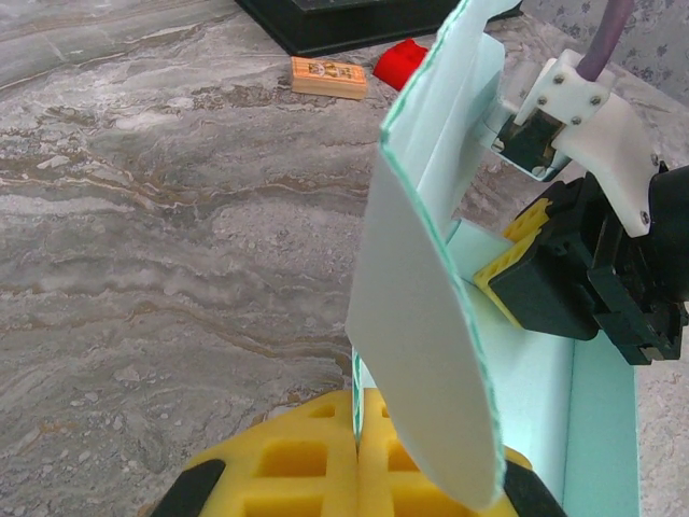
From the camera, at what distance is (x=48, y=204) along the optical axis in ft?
0.755

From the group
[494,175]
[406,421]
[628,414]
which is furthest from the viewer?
[494,175]

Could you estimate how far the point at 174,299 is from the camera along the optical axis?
0.706 feet

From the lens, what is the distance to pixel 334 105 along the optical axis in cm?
34.0

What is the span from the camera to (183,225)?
0.794 ft

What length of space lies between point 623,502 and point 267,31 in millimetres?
412

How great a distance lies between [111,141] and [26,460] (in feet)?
0.608

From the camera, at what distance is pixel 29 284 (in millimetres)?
202

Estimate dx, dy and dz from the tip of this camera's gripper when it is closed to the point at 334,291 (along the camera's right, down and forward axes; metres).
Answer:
(-0.010, -0.017, 0.147)

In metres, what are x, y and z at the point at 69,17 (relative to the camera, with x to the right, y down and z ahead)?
(-0.219, -0.189, 0.327)

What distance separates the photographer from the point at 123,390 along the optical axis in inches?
7.32

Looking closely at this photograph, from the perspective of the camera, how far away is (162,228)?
0.238 m

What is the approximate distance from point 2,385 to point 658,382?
344 millimetres

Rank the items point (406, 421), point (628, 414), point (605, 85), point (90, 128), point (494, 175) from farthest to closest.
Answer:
point (494, 175) > point (90, 128) > point (628, 414) > point (605, 85) > point (406, 421)

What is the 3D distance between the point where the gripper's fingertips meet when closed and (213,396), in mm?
122

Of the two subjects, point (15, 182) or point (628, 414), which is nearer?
point (628, 414)

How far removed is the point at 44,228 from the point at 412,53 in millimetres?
318

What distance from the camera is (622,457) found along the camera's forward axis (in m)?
0.185

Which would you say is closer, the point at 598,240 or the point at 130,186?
the point at 598,240

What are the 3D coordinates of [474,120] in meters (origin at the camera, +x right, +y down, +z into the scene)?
(0.049, -0.055, 0.167)

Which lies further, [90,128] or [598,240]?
[90,128]

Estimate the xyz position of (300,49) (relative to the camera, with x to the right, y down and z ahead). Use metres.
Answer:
(-0.042, -0.182, 0.364)

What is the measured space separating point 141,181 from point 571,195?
9.35 inches

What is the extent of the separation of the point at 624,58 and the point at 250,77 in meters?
0.500

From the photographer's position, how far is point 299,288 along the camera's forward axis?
0.236m

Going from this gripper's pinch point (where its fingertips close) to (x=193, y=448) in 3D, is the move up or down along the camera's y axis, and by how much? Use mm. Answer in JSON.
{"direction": "down", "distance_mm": 46}

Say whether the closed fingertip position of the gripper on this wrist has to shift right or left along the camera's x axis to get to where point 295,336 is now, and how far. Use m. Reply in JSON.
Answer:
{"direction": "left", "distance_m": 0.029}
